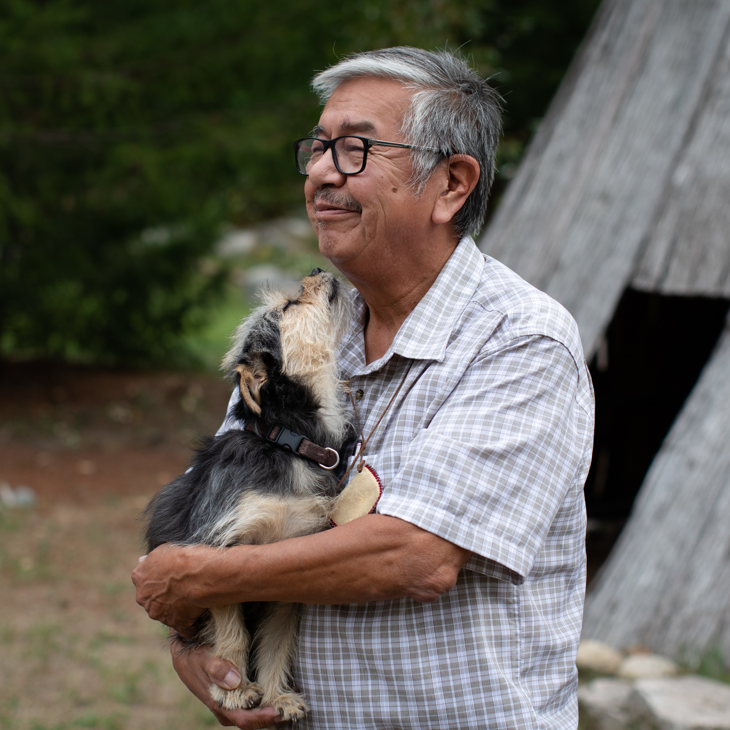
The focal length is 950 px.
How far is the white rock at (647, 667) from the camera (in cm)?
502.3
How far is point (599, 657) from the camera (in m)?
5.168
